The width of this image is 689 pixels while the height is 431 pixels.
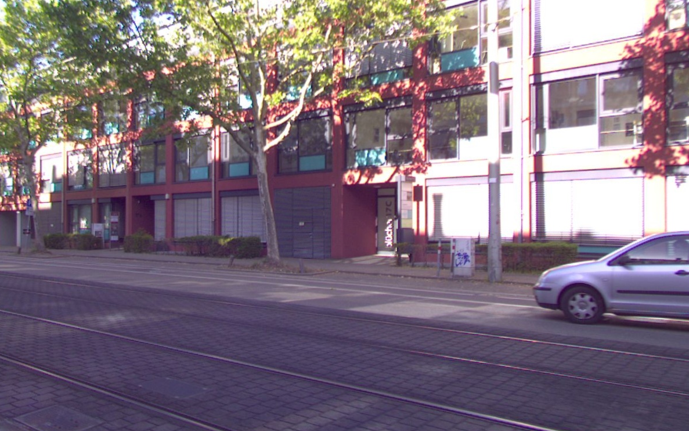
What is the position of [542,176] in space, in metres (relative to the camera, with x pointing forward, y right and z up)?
(19.69, 6.35, 1.22)

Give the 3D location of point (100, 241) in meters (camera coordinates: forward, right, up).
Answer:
(34.98, -15.33, -1.61)

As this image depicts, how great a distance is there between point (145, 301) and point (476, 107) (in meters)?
17.8

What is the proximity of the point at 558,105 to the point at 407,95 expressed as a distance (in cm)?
598

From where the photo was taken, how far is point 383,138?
1064 inches

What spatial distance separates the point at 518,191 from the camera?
20.1 meters

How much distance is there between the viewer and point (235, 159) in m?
29.8

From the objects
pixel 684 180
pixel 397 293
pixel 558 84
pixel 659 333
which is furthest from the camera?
pixel 558 84

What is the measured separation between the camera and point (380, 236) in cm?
2660

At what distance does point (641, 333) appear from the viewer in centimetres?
871

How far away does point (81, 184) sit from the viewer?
35967 millimetres

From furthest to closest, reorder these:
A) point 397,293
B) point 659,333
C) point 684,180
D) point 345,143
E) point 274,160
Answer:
point 274,160 → point 345,143 → point 684,180 → point 397,293 → point 659,333

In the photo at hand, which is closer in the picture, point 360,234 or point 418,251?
point 418,251

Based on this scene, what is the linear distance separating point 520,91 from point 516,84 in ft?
0.94

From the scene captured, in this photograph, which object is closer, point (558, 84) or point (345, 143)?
point (558, 84)

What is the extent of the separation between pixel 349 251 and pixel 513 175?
750 centimetres

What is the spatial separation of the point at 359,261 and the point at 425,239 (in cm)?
332

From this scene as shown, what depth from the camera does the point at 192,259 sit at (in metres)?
26.4

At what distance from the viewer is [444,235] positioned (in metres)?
21.7

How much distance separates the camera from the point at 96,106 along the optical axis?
28673mm

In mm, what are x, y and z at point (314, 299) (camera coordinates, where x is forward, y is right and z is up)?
(12194, -633, -1713)

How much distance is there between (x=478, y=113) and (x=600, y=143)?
757cm

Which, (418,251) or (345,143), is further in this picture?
(345,143)
